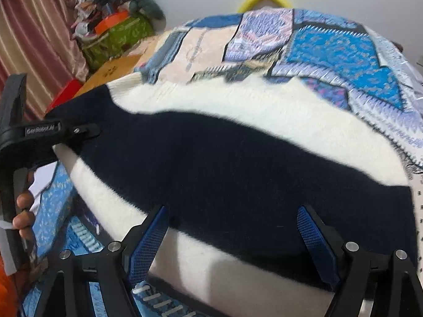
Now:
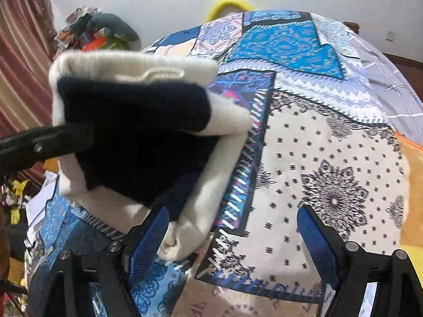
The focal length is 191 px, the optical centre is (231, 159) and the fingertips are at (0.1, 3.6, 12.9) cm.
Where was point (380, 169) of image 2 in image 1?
out of view
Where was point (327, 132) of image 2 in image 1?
[396, 173]
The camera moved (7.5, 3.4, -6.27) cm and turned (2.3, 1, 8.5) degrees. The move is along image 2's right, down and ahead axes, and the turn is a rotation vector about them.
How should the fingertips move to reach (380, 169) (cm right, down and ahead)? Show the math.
Match in image 1: out of view, so can't triangulate
Depth ~ 21.2 cm
Right of the camera ~ 21.5 cm
Down from the camera ~ 1.4 cm
From the fingertips = (right, down, depth) - fingertips = (21.5, 1.4, 21.2) - (0.1, 3.6, 12.9) = (21.4, -2.2, 8.3) cm
Would closing now pinch that exact spot? no
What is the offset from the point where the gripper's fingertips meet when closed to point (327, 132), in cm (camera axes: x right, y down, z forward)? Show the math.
Match in image 1: (396, 173)
Lens distortion: too large to triangulate
Depth ~ 23.9 cm
Right of the camera ~ 13.3 cm
Down from the camera ~ -3.8 cm
From the fingertips = (right, down, depth) - fingertips = (13.3, -3.8, 23.9) - (0.1, 3.6, 12.9) = (13.2, -7.4, 11.0) cm
Would closing now pinch that exact spot? no
